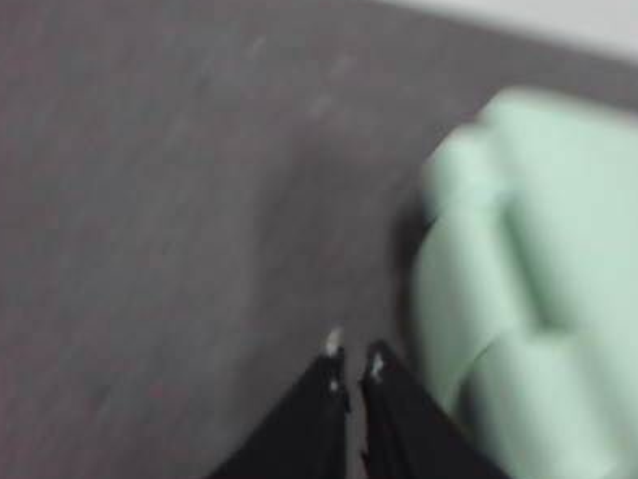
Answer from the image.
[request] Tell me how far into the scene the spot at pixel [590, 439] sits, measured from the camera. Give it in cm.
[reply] 19.4 cm
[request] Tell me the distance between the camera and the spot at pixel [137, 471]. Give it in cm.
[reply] 24.5 cm
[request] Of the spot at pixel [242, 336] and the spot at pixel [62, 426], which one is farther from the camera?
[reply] the spot at pixel [242, 336]
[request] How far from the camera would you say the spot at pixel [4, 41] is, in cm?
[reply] 43.2 cm
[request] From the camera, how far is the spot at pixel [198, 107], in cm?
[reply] 43.1 cm
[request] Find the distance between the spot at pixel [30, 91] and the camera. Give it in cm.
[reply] 39.9 cm
